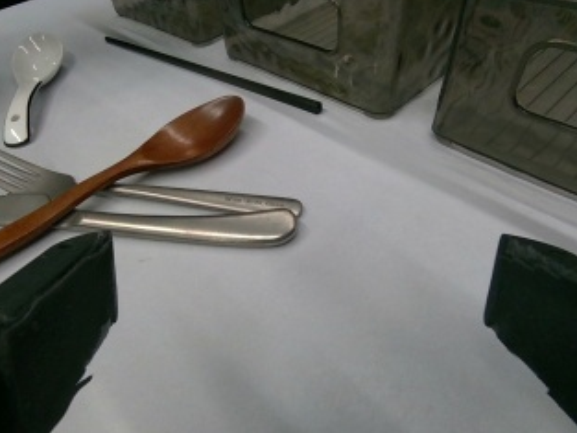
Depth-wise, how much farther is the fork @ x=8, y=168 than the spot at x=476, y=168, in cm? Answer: How much farther the fork @ x=8, y=168 is than the spot at x=476, y=168 from the camera: 3 cm.
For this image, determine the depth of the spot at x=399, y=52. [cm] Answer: In camera coordinates, the spot at x=399, y=52 has a depth of 21 cm.
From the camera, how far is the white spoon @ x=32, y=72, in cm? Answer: The white spoon @ x=32, y=72 is at a depth of 30 cm.
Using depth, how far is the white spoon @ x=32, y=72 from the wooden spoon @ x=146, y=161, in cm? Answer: The vector from the white spoon @ x=32, y=72 to the wooden spoon @ x=146, y=161 has a length of 18 cm.
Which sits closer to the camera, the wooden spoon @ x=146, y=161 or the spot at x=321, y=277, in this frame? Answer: Of the two, the wooden spoon @ x=146, y=161 and the spot at x=321, y=277, the one nearest the camera is the spot at x=321, y=277.
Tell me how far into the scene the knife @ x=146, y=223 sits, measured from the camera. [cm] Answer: The z-distance from the camera to the knife @ x=146, y=223 is 19 cm.
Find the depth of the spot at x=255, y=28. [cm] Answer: Seen from the camera, the spot at x=255, y=28 lies at a depth of 27 cm.
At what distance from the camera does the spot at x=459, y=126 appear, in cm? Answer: The distance from the camera to the spot at x=459, y=126 is 21 cm.
